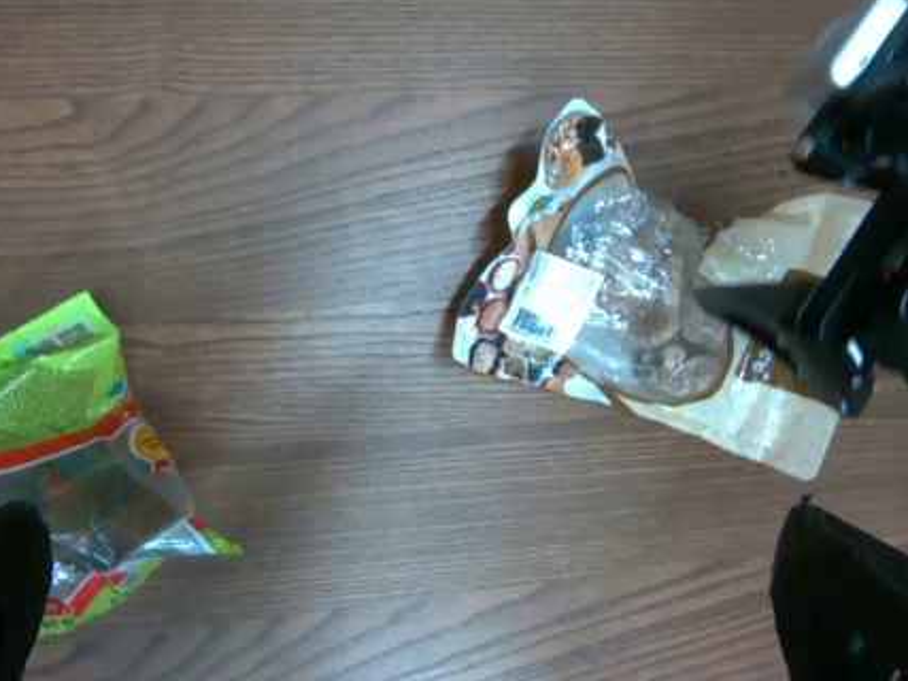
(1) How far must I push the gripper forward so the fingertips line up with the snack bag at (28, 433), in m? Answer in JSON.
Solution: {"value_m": 0.179}
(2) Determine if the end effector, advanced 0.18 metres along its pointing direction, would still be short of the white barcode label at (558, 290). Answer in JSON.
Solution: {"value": true}
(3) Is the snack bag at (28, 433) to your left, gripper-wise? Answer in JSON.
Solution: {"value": true}
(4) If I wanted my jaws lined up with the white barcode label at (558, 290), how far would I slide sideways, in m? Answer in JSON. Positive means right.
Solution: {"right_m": 0.081}
